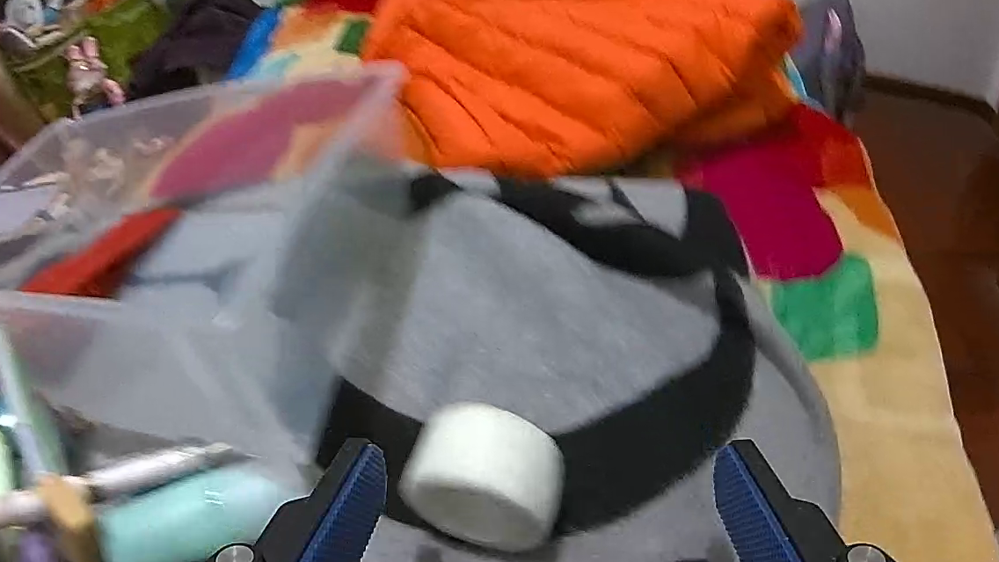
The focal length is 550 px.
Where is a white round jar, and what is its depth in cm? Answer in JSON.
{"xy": [483, 490], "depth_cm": 12.4}
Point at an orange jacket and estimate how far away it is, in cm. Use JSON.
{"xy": [584, 62], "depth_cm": 43.4}
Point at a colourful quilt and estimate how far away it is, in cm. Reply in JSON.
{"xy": [813, 221], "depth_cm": 44.6}
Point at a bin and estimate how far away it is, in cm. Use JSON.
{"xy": [144, 256], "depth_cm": 24.1}
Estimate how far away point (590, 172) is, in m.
0.438
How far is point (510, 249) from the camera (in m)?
0.221
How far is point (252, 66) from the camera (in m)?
0.673
